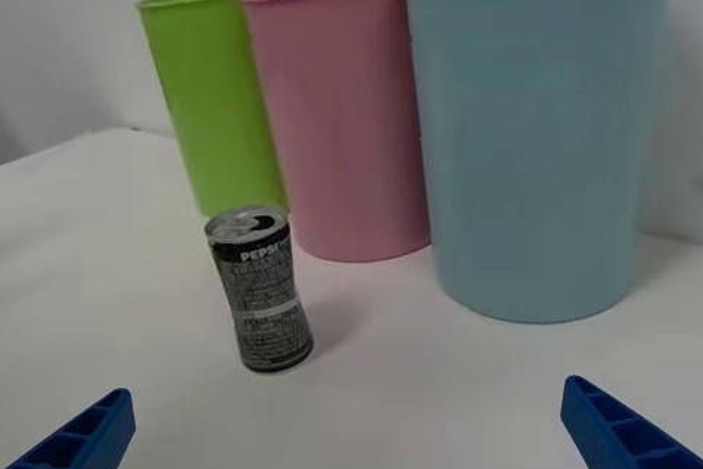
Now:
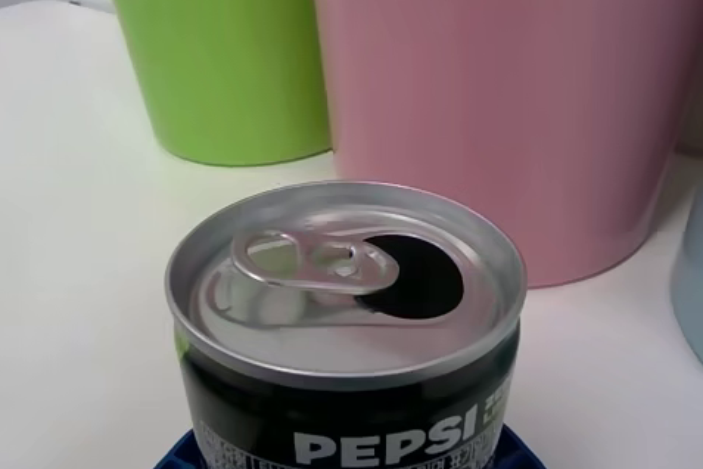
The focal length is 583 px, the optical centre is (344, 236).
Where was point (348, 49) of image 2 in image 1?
[285, 158]
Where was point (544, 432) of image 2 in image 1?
[364, 307]
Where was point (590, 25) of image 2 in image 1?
[369, 146]
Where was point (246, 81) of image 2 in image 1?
[246, 175]
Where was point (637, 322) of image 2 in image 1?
[419, 269]
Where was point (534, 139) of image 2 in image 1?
[359, 191]
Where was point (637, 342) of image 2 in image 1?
[415, 276]
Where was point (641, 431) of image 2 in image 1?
[403, 303]
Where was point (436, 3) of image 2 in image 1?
[312, 141]
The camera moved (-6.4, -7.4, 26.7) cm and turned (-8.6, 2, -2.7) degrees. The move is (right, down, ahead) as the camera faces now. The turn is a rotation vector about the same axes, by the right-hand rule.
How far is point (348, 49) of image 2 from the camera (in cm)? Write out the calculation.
Match in image 1: (285, 158)
Lens distortion: small
Without the rotation = (285, 158) rotated by (8.6, -2, 2.7) degrees = (268, 63)
Shift in x = 268 - 348 = -80 px
Pixels from centre = 268 - 344 = -76 px
Depth = (focal length * move right - pixels from centre * move ahead) / shift = (583 * (-6.4) - (-76) * 26.7) / (-80) = (-3731.2 - (-2029.2)) / (-80) = -1702 / (-80) = 21.3 cm
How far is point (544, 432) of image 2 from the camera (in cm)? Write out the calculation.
Match in image 1: (364, 307)
Lens distortion: small
Without the rotation = (364, 307) rotated by (8.6, -2, 2.7) degrees = (342, 220)
Shift in y = 220 - 432 = -212 px
Pixels from centre = 220 - 236 = -16 px
Depth = (focal length * move down - pixels from centre * move ahead) / shift = (583 * (-7.4) - (-16) * 26.7) / (-212) = (-4314.2 - (-427.2)) / (-212) = -3887 / (-212) = 18.3 cm
